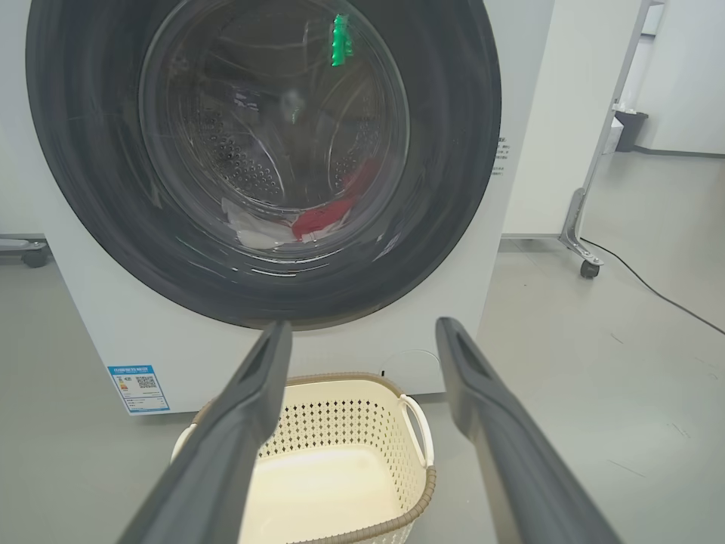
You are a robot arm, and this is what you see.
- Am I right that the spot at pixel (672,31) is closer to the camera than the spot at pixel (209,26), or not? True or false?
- false
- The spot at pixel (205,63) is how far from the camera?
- approx. 0.384 metres
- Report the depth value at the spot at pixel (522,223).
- approx. 1.134 metres
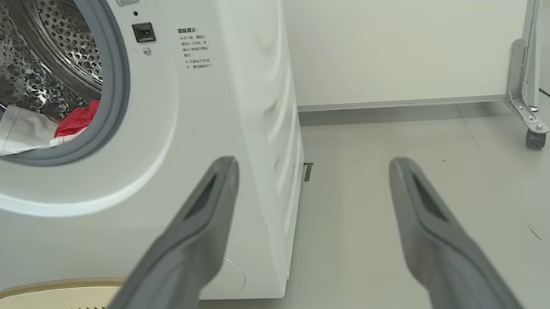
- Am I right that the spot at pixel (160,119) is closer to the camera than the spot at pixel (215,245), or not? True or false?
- false
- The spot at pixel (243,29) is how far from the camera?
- approx. 0.491 metres
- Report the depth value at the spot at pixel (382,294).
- approx. 0.634 metres
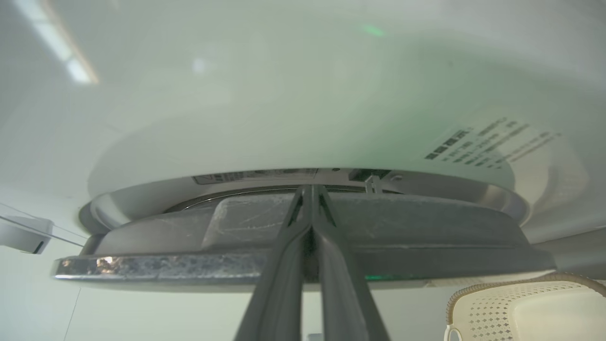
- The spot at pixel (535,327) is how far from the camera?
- approx. 0.372 metres
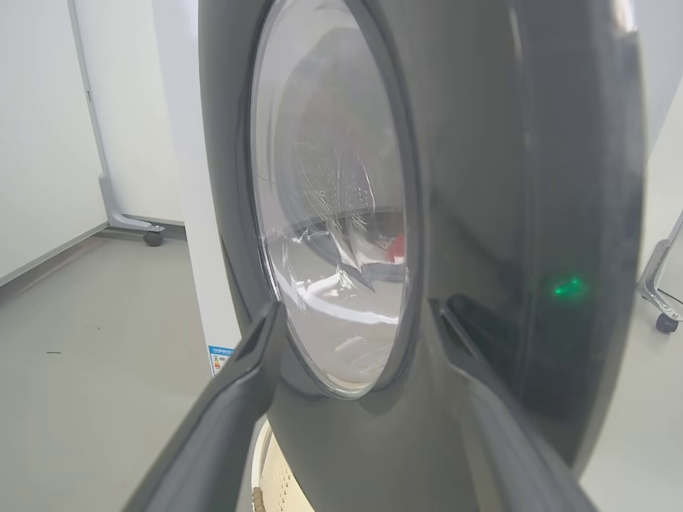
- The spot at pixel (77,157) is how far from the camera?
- approx. 0.938 metres
